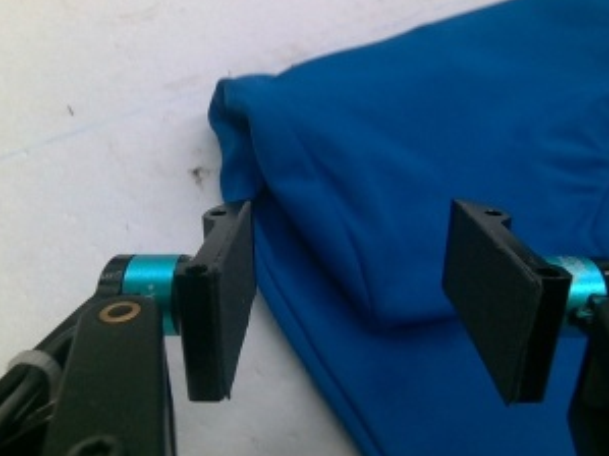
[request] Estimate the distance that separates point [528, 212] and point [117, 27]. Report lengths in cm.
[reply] Close to 19.5 cm.
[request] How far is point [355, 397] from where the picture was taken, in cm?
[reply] Point [355, 397] sits about 12.2 cm away.
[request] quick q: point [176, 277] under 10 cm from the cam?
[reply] yep
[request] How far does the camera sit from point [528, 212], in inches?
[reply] It's roughly 6.4 in from the lens.
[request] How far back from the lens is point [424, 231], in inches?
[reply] 5.8 in from the camera.
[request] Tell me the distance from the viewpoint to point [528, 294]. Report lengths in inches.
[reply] The depth is 2.9 in.
